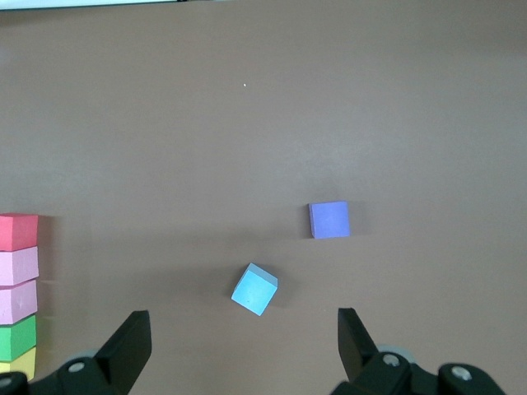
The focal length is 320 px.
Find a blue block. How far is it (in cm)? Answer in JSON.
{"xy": [255, 290], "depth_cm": 54.8}
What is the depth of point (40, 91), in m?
0.615
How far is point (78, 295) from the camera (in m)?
0.621
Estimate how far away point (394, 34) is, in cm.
58.8
